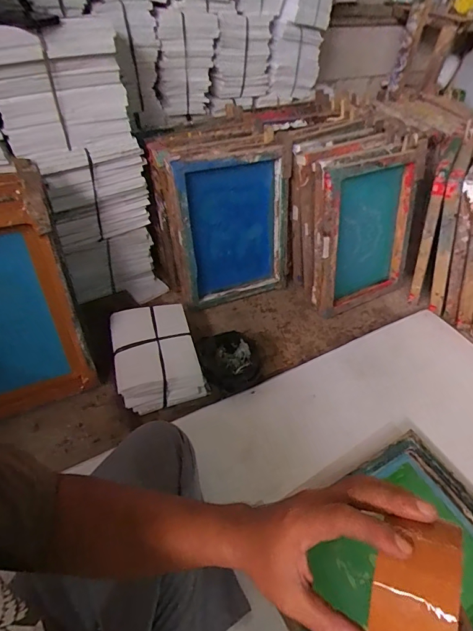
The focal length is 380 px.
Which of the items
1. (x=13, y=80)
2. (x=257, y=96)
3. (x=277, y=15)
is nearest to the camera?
(x=13, y=80)

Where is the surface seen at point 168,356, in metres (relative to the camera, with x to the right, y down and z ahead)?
(-0.169, 0.101, 0.951)

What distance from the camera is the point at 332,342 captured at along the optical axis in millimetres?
1147

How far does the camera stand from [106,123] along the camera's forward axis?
0.89 metres

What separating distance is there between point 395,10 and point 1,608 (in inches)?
79.33

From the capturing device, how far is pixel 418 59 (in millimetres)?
1537

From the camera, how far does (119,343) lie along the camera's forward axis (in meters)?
0.96

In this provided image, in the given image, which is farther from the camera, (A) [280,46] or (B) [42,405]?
(A) [280,46]

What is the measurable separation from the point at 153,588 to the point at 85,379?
0.50 m

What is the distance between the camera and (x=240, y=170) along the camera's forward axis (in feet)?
3.43

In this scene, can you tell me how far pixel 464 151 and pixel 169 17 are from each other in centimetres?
88.1

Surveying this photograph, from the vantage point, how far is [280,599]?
0.955 ft

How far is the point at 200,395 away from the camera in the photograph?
955 mm

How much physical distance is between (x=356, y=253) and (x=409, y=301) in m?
0.25

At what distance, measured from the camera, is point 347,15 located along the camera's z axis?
144.0 cm

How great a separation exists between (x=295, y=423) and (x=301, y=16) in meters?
1.17

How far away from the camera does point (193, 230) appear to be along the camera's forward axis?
1.10 meters

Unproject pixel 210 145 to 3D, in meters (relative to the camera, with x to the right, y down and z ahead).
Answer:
(-0.071, -0.468, 1.054)

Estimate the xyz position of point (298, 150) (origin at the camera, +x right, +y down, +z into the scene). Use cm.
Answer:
(17.0, -45.3, 105.4)

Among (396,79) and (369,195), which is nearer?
(369,195)

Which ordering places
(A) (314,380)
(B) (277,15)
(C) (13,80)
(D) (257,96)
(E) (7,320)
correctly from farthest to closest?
(D) (257,96), (B) (277,15), (A) (314,380), (E) (7,320), (C) (13,80)

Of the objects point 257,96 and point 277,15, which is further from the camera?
point 257,96

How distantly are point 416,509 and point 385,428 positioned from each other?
72.7 cm
